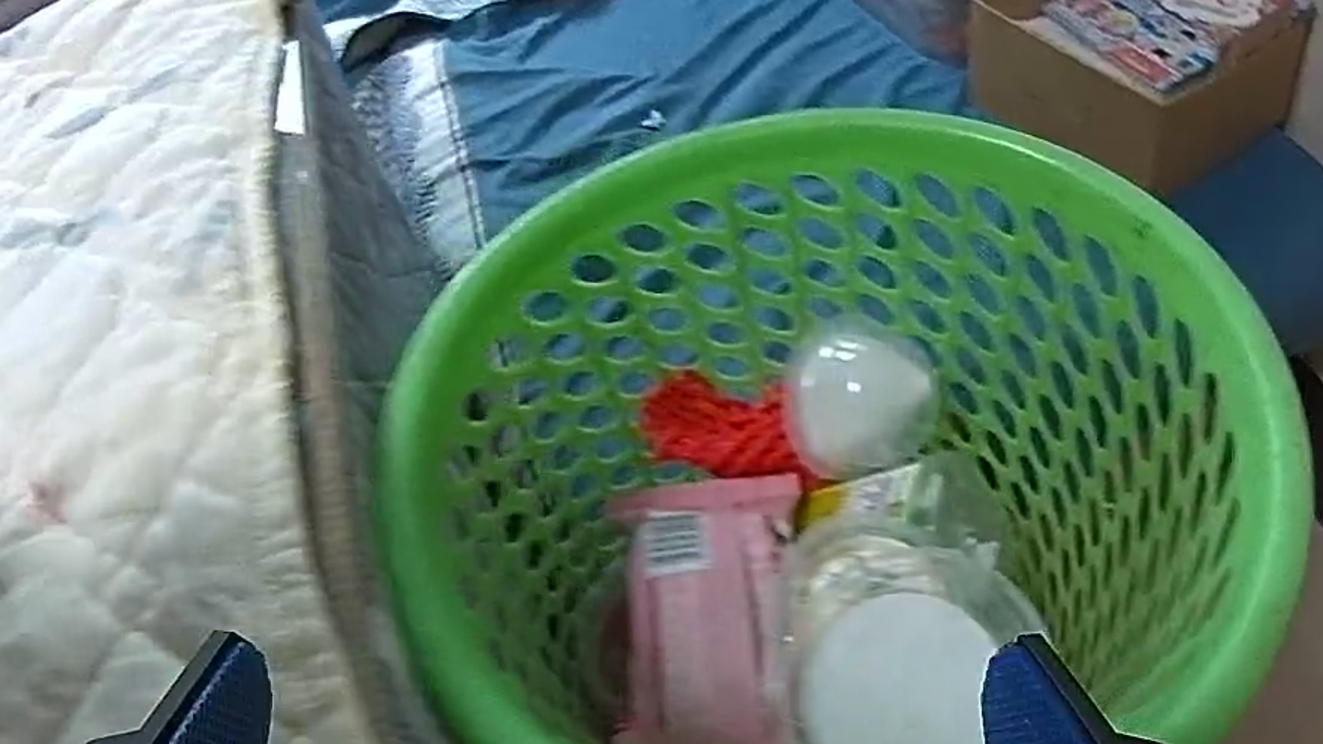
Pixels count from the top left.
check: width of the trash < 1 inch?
No

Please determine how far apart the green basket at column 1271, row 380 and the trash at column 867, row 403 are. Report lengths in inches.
6.5

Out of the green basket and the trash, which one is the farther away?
trash

